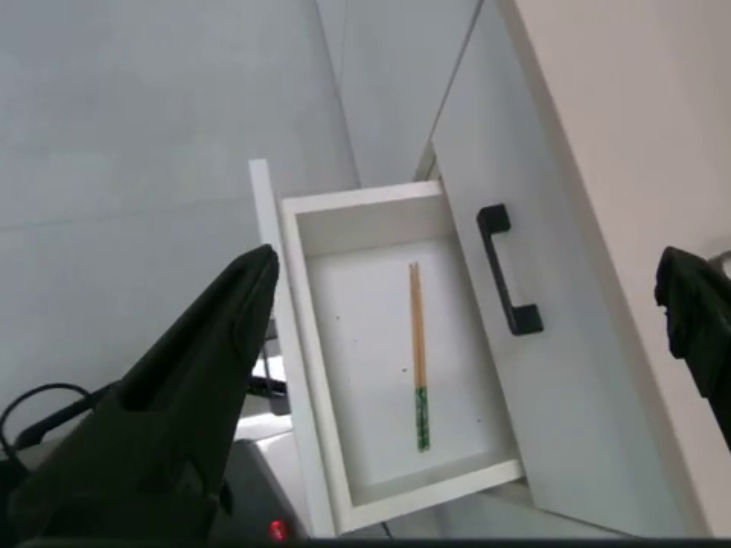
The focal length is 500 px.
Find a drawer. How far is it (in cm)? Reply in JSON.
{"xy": [349, 238], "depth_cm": 60.8}
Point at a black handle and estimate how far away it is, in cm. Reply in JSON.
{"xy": [524, 320], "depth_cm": 36.5}
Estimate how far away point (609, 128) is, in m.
0.276
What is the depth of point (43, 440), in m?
0.670
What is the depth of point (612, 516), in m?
0.314
